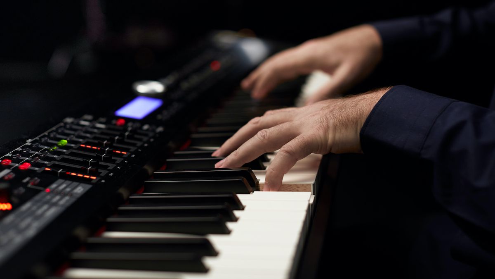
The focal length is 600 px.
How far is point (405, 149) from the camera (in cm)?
43.4
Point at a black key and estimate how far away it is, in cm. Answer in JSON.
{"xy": [138, 261], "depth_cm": 36.3}
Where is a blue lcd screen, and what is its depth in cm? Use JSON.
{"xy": [139, 107], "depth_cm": 55.6}
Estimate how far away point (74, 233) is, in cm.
37.5
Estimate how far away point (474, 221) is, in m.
0.405
